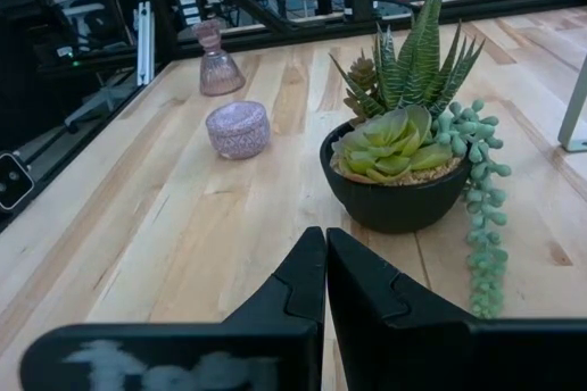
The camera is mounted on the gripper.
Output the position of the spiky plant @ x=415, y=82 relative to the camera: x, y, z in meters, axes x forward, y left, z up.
(0.243, -0.078, 0.068)
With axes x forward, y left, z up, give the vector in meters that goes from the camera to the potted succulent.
(0.220, -0.065, 0.017)
